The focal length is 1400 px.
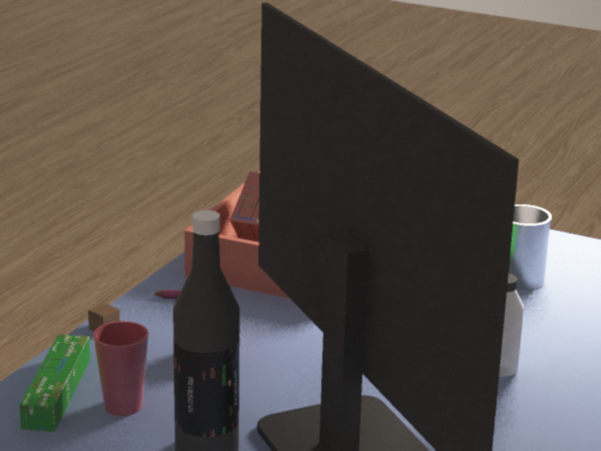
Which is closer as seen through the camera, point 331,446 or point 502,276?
point 502,276

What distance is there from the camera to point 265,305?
2.01 m

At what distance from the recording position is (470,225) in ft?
4.29

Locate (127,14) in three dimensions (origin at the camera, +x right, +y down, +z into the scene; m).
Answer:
(-0.790, -0.962, 6.386)

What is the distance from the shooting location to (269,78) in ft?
5.62

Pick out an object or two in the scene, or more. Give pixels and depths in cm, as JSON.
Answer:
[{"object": "box", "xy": [54, 383], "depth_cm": 172.2}, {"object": "cube", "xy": [102, 316], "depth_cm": 190.2}]

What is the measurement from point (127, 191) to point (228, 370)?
2904 mm

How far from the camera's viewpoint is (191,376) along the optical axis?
1.58 meters

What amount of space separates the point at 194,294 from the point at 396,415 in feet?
1.12

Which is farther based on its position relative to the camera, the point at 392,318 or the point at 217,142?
the point at 217,142

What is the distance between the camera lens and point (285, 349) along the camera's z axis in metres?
1.89

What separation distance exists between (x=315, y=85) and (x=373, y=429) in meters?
0.42

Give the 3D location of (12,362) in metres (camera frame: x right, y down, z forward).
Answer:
(-0.703, 0.333, 3.417)

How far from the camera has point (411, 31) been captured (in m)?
6.24

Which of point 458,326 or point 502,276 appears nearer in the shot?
point 502,276

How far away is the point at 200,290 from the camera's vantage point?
1553mm

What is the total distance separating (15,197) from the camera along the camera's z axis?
437.0 cm

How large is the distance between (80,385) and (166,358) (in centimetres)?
12.9
